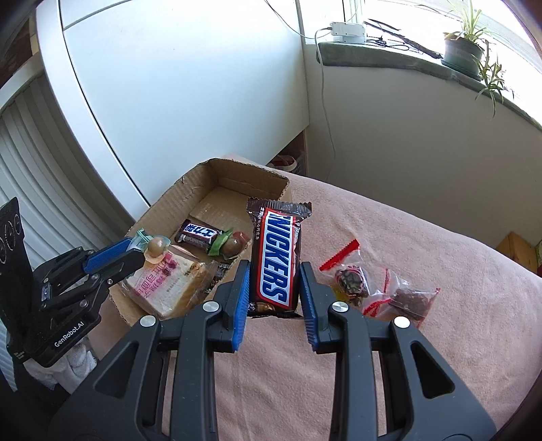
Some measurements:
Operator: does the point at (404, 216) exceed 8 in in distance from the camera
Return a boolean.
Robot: true
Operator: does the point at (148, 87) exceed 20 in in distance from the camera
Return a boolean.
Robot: false
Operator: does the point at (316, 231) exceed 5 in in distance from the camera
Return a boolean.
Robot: true
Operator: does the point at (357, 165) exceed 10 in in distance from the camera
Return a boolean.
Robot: true
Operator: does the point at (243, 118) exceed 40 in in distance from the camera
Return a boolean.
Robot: false
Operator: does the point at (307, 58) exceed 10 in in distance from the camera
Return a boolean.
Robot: true
